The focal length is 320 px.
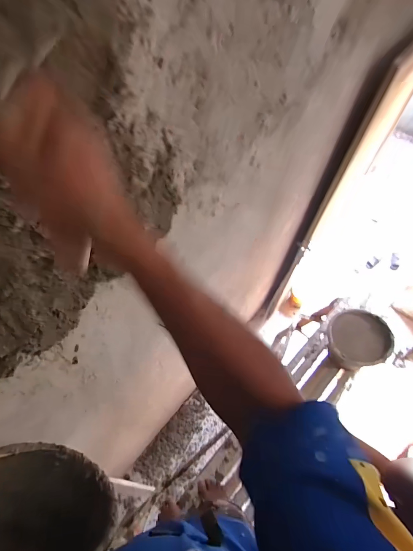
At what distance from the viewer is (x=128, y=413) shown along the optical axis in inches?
53.30

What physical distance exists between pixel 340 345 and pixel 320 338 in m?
0.161

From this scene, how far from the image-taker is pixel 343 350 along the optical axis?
1.315m

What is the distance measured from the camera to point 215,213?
2.941 feet

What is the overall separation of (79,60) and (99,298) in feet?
1.349

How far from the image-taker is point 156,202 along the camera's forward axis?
0.650m

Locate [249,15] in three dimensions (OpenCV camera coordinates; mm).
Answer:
(72, -417, 595)

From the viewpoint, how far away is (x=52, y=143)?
24.3 centimetres

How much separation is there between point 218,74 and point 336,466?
0.623 metres

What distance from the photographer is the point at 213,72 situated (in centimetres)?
60.0

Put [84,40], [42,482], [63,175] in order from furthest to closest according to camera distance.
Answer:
[42,482]
[84,40]
[63,175]

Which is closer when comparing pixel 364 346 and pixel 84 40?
pixel 84 40

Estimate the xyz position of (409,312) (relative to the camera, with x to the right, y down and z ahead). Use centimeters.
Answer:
(148.4, 28.4, 232.6)

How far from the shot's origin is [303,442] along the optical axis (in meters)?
0.241

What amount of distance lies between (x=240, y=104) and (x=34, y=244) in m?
0.490

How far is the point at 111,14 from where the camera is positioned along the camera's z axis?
1.343 ft

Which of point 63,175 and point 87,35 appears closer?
point 63,175

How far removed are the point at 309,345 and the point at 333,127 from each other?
0.894m

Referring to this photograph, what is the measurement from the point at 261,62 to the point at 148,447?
6.926 feet

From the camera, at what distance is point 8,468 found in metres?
0.556

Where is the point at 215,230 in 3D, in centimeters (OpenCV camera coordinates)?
(2.7, -12.0, 96.3)

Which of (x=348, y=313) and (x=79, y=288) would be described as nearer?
(x=79, y=288)

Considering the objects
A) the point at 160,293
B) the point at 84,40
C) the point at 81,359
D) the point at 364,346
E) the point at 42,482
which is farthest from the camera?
the point at 364,346
